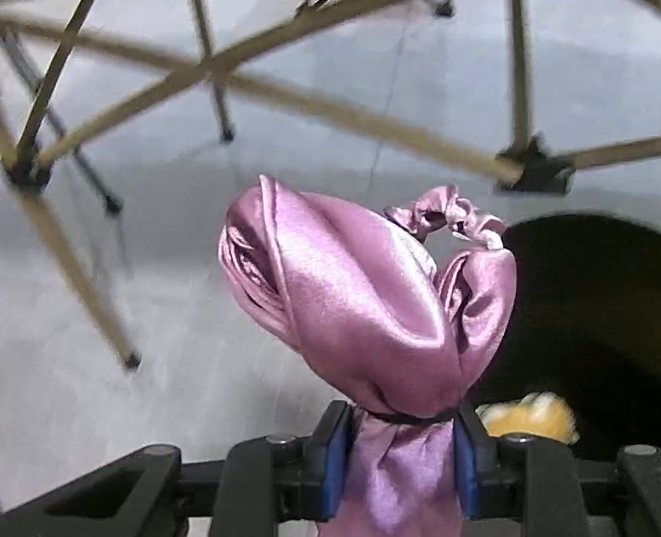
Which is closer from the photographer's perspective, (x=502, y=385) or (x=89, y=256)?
(x=502, y=385)

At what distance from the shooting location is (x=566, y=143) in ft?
2.681

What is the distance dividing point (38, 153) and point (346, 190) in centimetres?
46.9

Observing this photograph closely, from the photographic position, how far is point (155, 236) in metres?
0.775

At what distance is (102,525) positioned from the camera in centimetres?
6.8

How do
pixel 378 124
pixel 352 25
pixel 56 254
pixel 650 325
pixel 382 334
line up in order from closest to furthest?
1. pixel 382 334
2. pixel 378 124
3. pixel 650 325
4. pixel 56 254
5. pixel 352 25

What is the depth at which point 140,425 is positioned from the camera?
0.593 meters

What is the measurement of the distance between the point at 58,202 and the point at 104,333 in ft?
1.281

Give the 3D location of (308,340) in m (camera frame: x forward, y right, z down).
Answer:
(0.125, -0.005, 0.016)

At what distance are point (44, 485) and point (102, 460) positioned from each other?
85 mm

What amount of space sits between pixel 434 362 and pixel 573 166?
25.9 centimetres

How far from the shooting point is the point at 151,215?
0.804 metres

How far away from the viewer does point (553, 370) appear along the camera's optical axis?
486 millimetres

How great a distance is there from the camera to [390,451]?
0.130m

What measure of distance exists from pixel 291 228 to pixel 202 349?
551 mm

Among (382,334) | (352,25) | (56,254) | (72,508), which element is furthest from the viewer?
(352,25)

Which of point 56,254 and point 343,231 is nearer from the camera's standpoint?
point 343,231

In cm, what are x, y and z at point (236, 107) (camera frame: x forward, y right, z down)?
(95.5, -17.1, -28.3)

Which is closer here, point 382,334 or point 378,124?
point 382,334

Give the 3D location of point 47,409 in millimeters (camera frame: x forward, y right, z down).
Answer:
(614, -356, 170)

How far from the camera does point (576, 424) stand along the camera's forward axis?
0.523 meters

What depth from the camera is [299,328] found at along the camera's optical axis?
12.5cm

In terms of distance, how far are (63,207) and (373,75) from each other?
1.946 ft
